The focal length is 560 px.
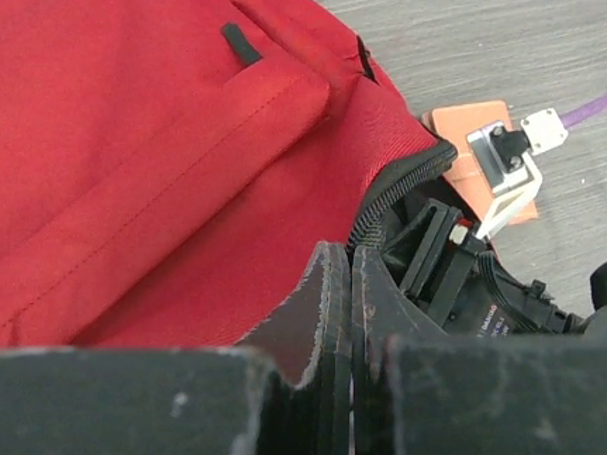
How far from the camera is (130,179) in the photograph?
35.2 cm

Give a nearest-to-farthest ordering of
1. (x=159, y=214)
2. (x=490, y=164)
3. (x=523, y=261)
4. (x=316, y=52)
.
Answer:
(x=490, y=164) < (x=159, y=214) < (x=316, y=52) < (x=523, y=261)

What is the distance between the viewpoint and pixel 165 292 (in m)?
0.382

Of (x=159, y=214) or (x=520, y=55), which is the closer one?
(x=159, y=214)

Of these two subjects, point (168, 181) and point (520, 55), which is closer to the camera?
point (168, 181)

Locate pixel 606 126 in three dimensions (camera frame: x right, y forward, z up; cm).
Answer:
(27.5, 47.2, 9.2)

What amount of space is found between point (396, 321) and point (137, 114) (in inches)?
12.17

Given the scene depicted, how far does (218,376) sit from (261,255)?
366 mm

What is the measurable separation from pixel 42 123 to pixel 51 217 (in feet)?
0.199

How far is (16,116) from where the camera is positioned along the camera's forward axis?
35.5 centimetres

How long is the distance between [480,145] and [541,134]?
0.032 meters

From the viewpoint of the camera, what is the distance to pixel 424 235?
10.77 inches

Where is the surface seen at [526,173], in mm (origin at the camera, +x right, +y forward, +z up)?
(117, 279, 28)

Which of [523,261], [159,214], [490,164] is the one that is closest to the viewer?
[490,164]

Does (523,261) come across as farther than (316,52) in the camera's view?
Yes

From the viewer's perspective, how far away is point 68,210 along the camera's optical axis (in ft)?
1.131

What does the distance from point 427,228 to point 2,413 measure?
0.255m

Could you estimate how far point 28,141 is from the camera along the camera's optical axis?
353mm

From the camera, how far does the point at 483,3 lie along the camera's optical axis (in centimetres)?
48.5

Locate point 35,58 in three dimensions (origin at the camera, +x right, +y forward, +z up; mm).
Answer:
(-170, 364, 108)

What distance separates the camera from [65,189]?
1.148 feet

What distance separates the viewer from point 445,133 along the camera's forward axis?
17.10 inches

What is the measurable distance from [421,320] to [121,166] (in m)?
0.297
